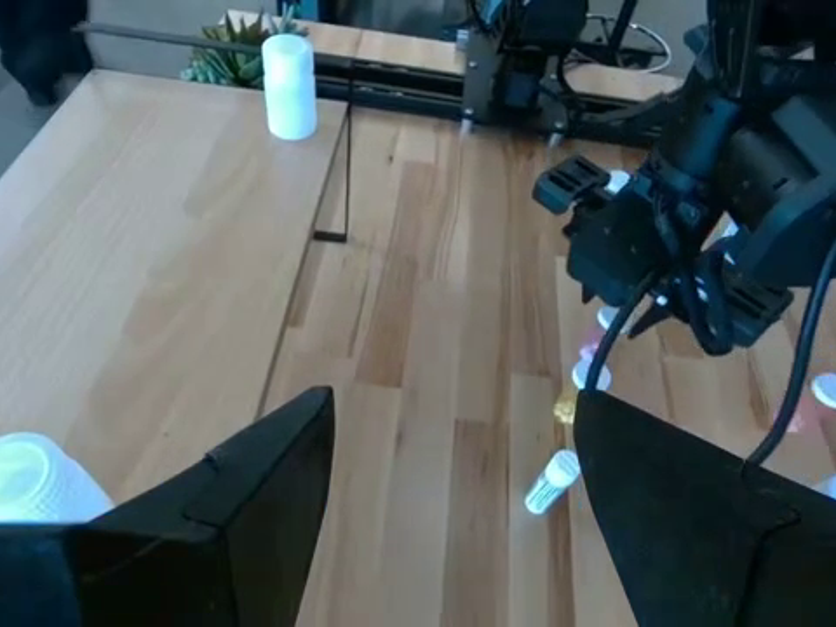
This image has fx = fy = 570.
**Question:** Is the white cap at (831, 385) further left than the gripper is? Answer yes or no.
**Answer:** No

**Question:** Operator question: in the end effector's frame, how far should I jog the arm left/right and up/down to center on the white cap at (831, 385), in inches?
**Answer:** right: 11.8; down: 5.2

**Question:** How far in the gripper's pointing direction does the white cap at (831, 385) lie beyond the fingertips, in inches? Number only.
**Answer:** 10.9

